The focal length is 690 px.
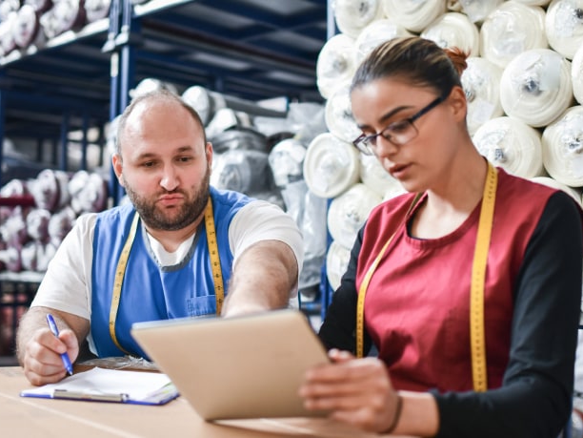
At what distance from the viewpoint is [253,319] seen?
925 mm

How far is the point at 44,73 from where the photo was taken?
18.8ft

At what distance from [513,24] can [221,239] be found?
1.23m

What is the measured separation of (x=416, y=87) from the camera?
1349mm

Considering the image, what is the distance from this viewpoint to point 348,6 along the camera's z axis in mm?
2764

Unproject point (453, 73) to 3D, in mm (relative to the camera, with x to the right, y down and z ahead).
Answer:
(336, -300, 1420)

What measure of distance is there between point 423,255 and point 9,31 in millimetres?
4383

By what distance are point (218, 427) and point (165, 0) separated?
9.91 ft

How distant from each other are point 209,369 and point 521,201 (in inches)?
27.6

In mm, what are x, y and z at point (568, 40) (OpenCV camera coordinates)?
(886, -571, 2184)

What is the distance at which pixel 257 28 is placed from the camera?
172 inches

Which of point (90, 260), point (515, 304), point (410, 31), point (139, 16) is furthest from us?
point (139, 16)

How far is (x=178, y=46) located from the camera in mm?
4431

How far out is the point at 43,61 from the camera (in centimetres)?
537

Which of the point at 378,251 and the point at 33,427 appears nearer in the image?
the point at 33,427

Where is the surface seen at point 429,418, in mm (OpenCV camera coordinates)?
(206, 298, 1028)

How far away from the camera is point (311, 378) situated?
959 mm

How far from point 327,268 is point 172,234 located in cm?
100

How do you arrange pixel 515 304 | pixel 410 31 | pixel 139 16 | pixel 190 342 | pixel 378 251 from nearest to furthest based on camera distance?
1. pixel 190 342
2. pixel 515 304
3. pixel 378 251
4. pixel 410 31
5. pixel 139 16

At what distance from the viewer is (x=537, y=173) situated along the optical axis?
226cm

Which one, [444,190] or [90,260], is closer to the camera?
[444,190]

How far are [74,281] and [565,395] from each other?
4.77 ft

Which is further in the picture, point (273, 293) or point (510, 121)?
point (510, 121)
